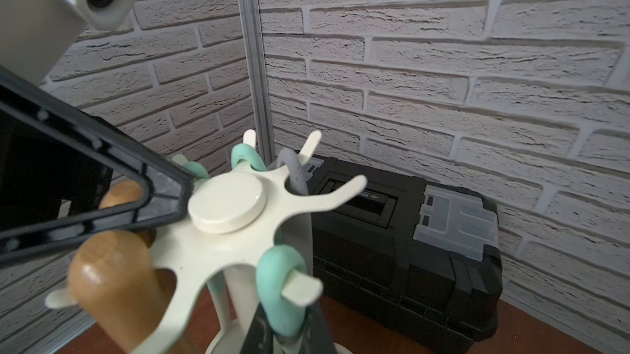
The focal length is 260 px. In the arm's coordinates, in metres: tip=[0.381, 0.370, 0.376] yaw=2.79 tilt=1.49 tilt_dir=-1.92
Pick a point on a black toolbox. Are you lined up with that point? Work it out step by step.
Black toolbox: pixel (426, 286)
Spot straight below the gripper: (292, 315)
Gap right in the picture ~ 0.162 m
Gap up in the picture ~ 0.159 m
Picture right, in the arm's axes = (cos(yaw), sin(yaw)) = (cos(2.79), sin(2.79)) = (-0.939, 0.344)
Picture up, in the arm's axes = (-sin(yaw), cos(yaw)) = (-0.344, -0.939)
Move = gap right * picture right + gap up * picture up = 0.162 * (-0.939, 0.344) + 0.159 * (-0.344, -0.939) = (-0.207, -0.094) m
Target = tip + move = (0.381, 0.370) + (-0.207, -0.094) = (0.174, 0.276) m
Distance to move = sqrt((-0.207)**2 + (-0.094)**2) = 0.227 m
Lined up (within 0.02 m)? 0.227 >= 0.02, so no
